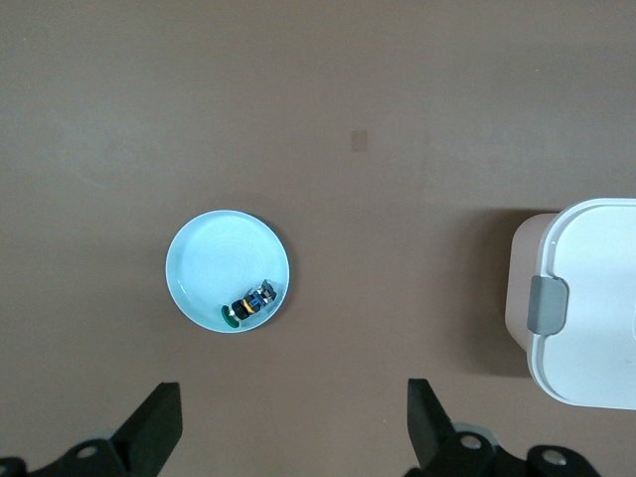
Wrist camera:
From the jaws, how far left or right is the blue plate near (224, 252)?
13.7 cm left.
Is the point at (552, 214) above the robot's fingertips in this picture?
Yes.
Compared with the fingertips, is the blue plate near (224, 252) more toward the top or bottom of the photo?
Top.
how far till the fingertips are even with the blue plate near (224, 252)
41.9 cm.
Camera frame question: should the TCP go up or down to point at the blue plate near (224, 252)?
Up.
